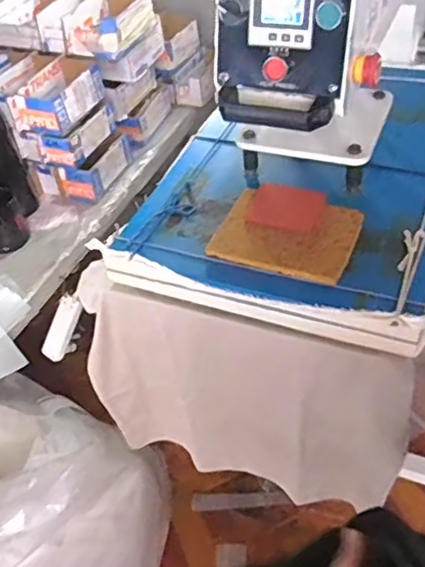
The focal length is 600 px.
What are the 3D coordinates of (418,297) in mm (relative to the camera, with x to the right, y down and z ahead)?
(236, 15, 698)

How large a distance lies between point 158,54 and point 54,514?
3.219ft

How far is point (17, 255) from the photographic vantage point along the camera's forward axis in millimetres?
1162

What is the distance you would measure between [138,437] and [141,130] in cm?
66.8

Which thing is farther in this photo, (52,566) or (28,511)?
(52,566)

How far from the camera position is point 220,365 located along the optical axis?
885 millimetres

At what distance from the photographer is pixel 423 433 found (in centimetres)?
162.4

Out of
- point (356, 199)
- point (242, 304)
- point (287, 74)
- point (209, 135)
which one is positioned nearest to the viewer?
point (287, 74)

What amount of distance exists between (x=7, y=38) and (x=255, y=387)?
0.903 metres

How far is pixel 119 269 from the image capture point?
795 millimetres

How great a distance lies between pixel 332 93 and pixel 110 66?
2.242 feet

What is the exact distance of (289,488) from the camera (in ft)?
3.434

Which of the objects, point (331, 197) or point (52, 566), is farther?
point (52, 566)

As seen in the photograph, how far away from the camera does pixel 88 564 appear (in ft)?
3.873

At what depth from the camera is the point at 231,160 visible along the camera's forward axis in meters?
0.916

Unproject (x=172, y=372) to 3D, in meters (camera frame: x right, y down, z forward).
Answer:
(-0.063, 0.139, 0.951)

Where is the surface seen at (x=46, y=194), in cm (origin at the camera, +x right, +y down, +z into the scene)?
(-35.7, -19.1, 126.8)

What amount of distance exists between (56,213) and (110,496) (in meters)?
0.584

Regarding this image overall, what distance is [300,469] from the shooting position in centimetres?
98.9

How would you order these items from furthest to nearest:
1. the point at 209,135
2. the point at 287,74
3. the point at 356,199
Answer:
the point at 209,135, the point at 356,199, the point at 287,74

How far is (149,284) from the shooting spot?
2.631 ft

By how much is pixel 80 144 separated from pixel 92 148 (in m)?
0.038

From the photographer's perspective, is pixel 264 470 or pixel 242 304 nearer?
pixel 242 304
